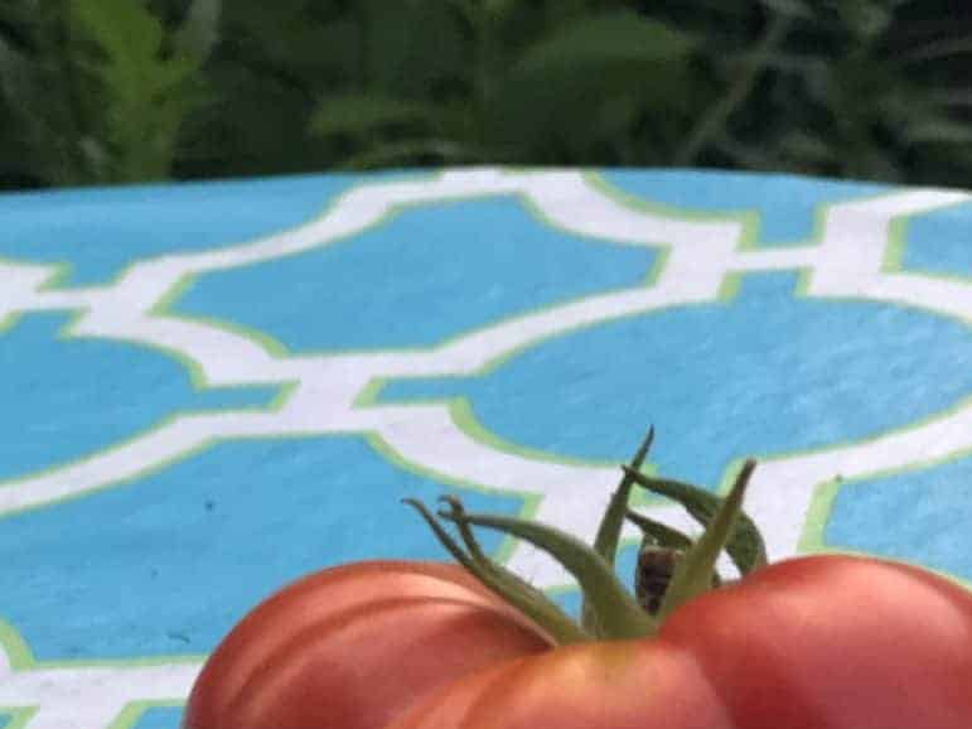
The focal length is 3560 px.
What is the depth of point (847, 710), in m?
0.390
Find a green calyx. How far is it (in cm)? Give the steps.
Pixel: (594, 563)
Edge pixels: (463, 566), (762, 542)
Span in the image = √((762 - 463)² + (566 - 542)²) = 300 px
Real span ≈ 3.4 cm
Depth = focal length · real span / span in the image = 3560 · 3.4 / 300 = 40.3 cm
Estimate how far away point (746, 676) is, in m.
0.391
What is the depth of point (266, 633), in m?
0.421
